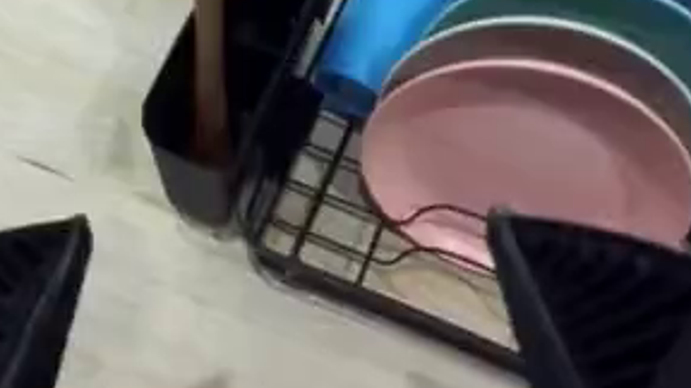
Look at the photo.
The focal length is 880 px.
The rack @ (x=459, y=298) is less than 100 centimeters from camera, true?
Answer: yes
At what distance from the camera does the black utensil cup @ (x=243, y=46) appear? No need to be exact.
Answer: From the viewpoint of this photo, the black utensil cup @ (x=243, y=46) is 51 centimeters away.
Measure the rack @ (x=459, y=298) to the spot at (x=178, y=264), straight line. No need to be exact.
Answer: In the real scene, the rack @ (x=459, y=298) and the spot at (x=178, y=264) are separated by 17 centimeters, point to point.
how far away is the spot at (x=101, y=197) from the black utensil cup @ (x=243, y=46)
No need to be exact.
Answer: The distance separating the black utensil cup @ (x=243, y=46) and the spot at (x=101, y=197) is roughly 13 centimeters.
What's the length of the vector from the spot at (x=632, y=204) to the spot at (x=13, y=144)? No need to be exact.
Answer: A string stretched from the spot at (x=632, y=204) to the spot at (x=13, y=144) would measure 36 centimeters.
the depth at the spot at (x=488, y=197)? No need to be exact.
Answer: The spot at (x=488, y=197) has a depth from the camera of 51 centimeters.
